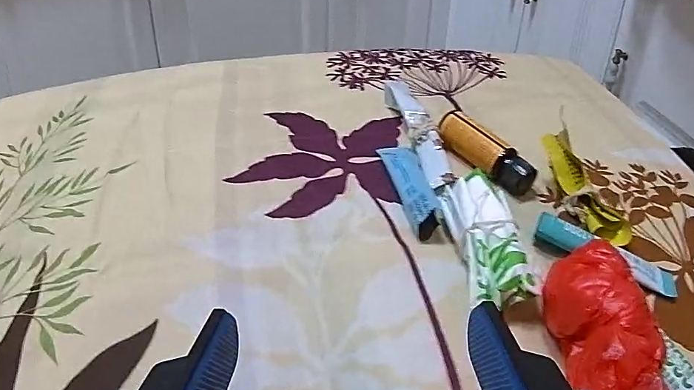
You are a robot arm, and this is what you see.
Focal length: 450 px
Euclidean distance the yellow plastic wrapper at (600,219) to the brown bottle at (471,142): 9.1 cm
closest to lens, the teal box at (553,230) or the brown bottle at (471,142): the teal box
